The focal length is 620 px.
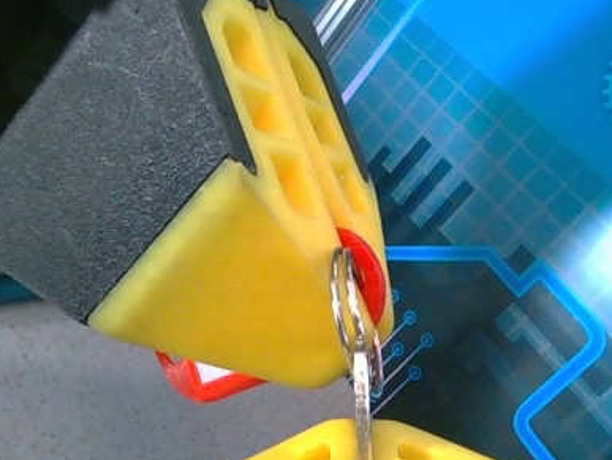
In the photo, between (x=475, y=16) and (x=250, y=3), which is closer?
(x=250, y=3)

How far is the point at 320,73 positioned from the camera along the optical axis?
0.12 metres

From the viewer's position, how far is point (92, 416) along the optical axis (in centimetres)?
54.3

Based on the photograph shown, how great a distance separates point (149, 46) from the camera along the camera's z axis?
0.280 feet

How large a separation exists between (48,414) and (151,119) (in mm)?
500

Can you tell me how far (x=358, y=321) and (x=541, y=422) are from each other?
63.8cm

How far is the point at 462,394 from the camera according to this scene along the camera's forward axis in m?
0.71

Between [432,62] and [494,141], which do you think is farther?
[432,62]

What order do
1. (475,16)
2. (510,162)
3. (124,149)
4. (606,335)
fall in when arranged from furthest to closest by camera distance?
(475,16) > (510,162) > (606,335) > (124,149)

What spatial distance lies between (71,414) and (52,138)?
0.49 meters

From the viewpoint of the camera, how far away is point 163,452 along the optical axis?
55.7 centimetres

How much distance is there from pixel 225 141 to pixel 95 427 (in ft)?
1.70

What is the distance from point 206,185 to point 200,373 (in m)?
0.04

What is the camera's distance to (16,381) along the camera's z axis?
0.53 meters

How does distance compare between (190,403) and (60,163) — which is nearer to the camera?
(60,163)

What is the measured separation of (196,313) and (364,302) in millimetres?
27

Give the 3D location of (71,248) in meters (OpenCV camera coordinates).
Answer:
(-0.034, 0.003, 0.094)

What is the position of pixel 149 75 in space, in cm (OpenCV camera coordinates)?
(-2.1, -2.1, 8.6)

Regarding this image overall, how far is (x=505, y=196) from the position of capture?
708mm

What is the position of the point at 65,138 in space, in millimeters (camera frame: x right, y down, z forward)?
(-35, -13, 93)

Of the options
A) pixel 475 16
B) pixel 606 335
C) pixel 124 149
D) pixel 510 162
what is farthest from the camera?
pixel 475 16

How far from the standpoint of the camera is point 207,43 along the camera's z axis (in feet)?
0.28

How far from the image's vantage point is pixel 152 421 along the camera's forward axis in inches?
22.73
